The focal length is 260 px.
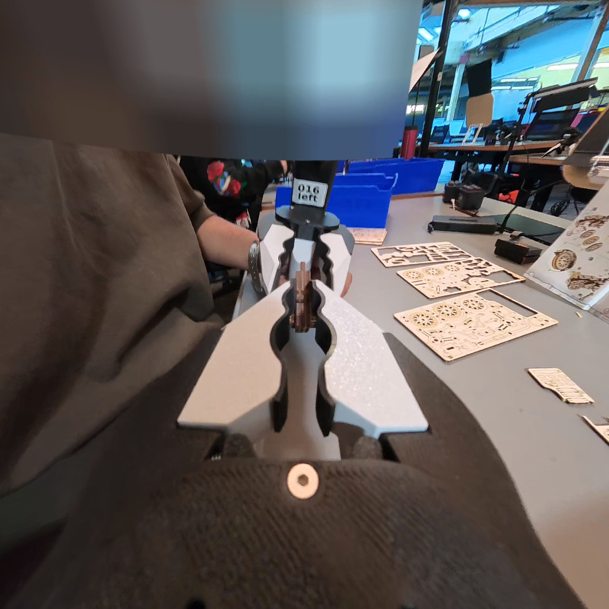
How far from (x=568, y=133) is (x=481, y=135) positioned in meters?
1.10

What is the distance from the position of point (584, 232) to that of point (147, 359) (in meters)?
0.53

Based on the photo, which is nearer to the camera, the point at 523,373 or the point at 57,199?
the point at 57,199

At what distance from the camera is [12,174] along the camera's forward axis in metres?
0.15

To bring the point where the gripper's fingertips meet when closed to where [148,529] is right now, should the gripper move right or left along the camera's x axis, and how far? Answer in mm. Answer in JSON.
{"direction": "left", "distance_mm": 27}

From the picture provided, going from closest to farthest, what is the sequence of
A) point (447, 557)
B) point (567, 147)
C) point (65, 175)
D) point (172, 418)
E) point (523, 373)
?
1. point (447, 557)
2. point (172, 418)
3. point (65, 175)
4. point (523, 373)
5. point (567, 147)

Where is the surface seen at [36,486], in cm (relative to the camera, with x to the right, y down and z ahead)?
(-16.6, 11.3, 15.9)

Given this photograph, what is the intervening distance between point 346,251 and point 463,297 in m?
0.22

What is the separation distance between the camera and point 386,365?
8.0 centimetres

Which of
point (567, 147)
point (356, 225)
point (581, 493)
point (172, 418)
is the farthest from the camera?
point (567, 147)

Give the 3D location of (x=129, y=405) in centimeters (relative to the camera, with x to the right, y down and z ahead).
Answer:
(-13.3, 7.7, 19.4)

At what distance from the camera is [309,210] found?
11.66 inches

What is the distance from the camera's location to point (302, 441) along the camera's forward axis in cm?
20.2

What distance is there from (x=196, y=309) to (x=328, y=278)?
0.20 metres

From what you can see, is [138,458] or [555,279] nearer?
[138,458]

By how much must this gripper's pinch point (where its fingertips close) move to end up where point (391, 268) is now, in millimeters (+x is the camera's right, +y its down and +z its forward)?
(153, -48, 295)

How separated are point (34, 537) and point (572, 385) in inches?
16.41

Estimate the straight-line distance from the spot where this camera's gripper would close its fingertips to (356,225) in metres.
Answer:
0.53

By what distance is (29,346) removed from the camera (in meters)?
0.14

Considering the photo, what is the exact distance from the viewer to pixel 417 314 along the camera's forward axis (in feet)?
1.08

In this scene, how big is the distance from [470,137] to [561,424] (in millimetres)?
3510

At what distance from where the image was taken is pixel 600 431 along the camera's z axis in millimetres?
192

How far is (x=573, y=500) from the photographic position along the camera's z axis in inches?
6.33

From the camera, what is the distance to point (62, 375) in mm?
166

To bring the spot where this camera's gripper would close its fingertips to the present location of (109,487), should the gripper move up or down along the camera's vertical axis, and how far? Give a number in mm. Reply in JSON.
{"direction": "down", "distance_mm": 52}

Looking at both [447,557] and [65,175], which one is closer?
[447,557]

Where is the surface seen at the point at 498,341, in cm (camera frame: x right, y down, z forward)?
(21.2, 4.1, 27.9)
